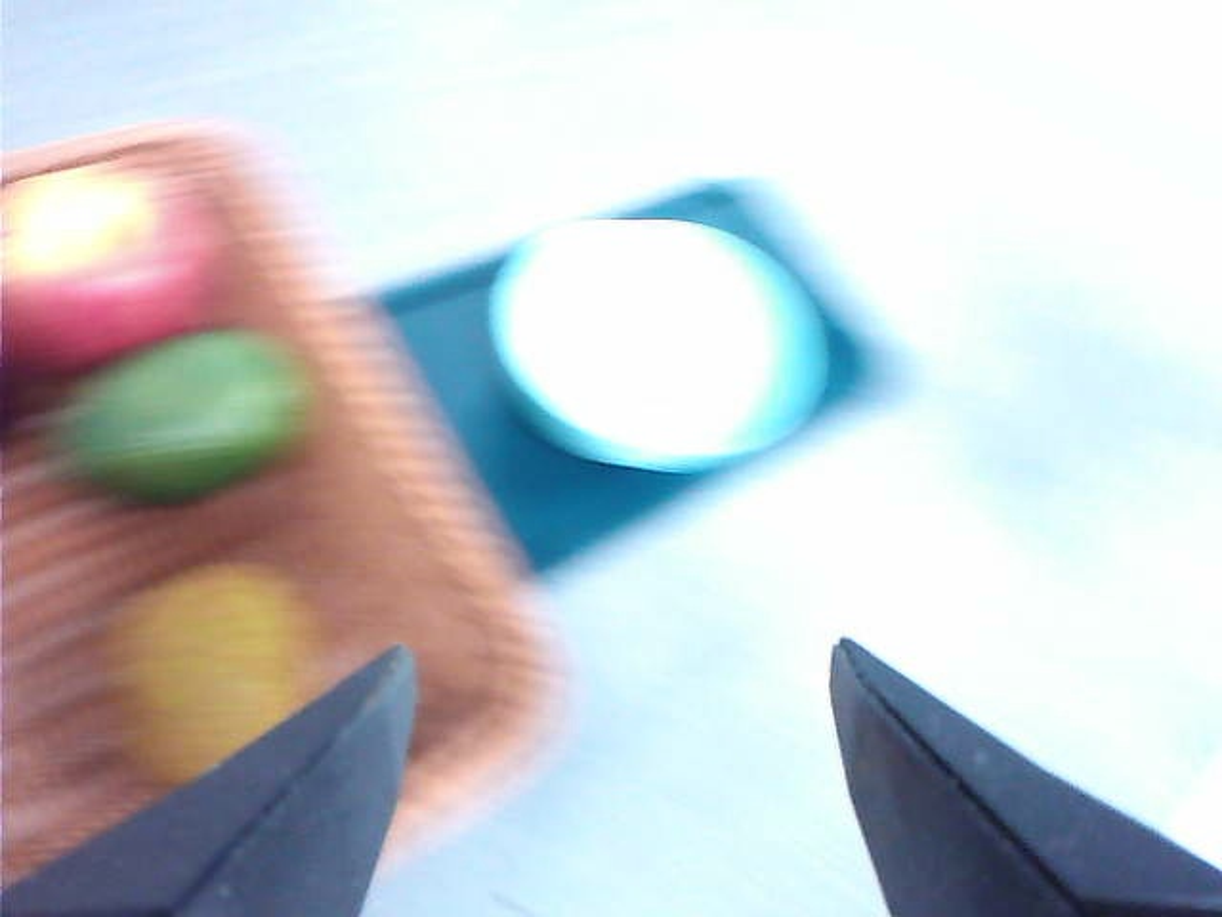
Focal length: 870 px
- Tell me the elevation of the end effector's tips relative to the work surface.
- about 22.9 cm
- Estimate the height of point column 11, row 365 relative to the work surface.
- about 4.4 cm
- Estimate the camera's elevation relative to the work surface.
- about 34.8 cm
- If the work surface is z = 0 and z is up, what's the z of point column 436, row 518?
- about 6.1 cm
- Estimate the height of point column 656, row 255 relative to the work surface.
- about 4.1 cm
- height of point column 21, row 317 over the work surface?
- about 6.1 cm
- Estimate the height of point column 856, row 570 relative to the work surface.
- about 0.0 cm
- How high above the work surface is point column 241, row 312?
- about 3.7 cm
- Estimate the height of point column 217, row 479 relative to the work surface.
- about 4.0 cm
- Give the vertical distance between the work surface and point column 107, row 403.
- about 5.7 cm
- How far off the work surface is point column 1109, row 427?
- about 0.0 cm
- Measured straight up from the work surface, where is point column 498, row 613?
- about 6.2 cm
